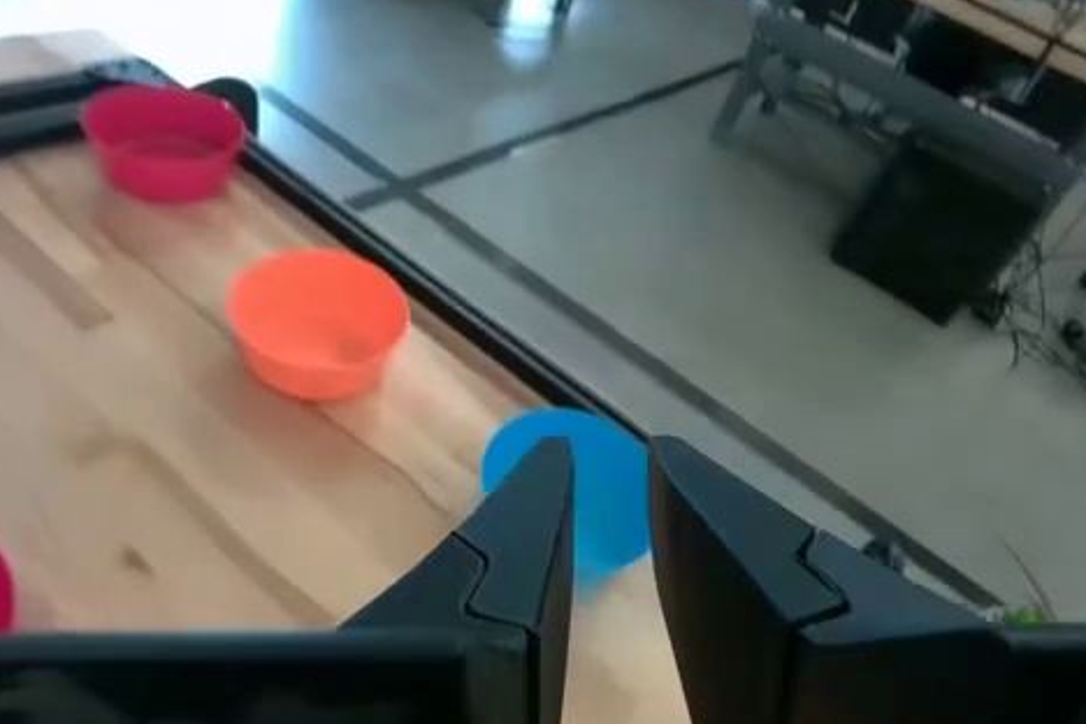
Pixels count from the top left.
How much is the width of the orange bowl seen at 319,307?
Answer:
11.3 centimeters
Which of the orange bowl seen at 319,307 and the small round blue plastic bowl seen at 613,534 is the camera farther from?
Answer:
the orange bowl
